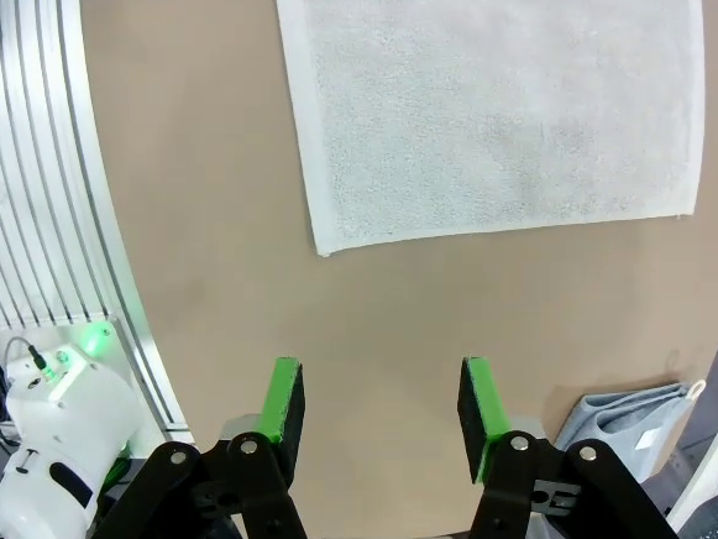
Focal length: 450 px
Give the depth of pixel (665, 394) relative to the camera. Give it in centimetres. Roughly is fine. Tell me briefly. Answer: The depth of pixel (665, 394) is 41 centimetres.
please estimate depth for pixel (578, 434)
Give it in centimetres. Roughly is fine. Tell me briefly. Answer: The camera's distance to pixel (578, 434) comes out to 40 centimetres.
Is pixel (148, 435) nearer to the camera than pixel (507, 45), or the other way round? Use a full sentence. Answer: The nearer to the camera, of pixel (507, 45) and pixel (148, 435), is pixel (507, 45).
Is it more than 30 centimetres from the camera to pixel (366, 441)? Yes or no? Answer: yes
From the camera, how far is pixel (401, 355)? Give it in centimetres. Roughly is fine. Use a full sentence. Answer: From where the picture was taken, pixel (401, 355) is about 37 centimetres away.
